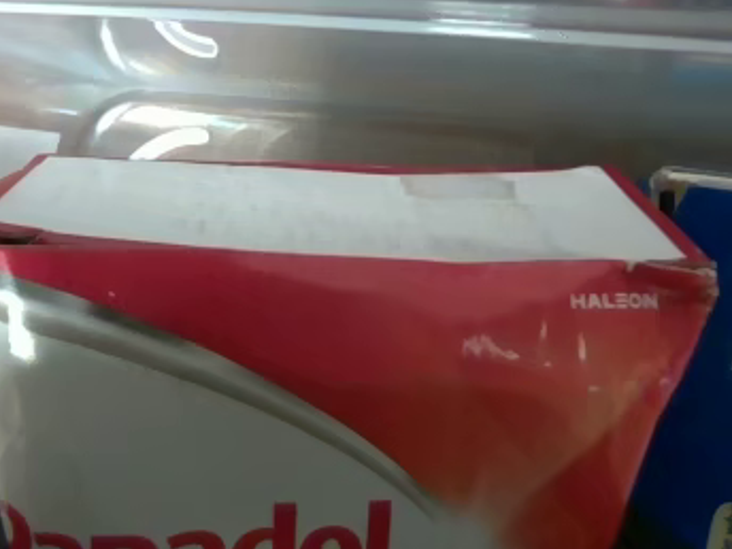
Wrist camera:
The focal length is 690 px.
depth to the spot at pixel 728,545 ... 9.1cm.
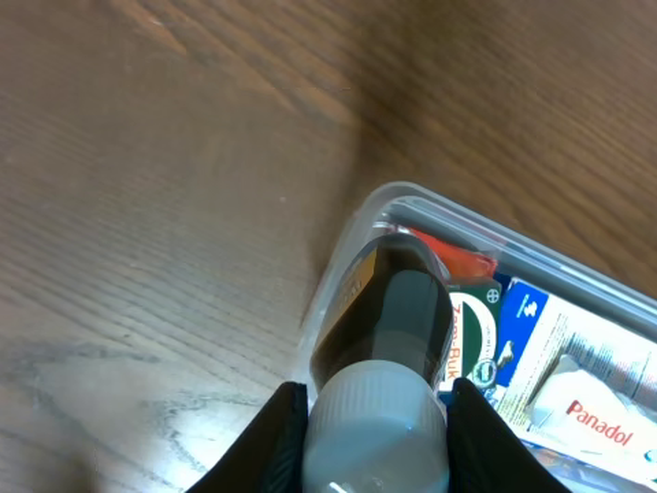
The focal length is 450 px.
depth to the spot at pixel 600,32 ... 30.5cm.
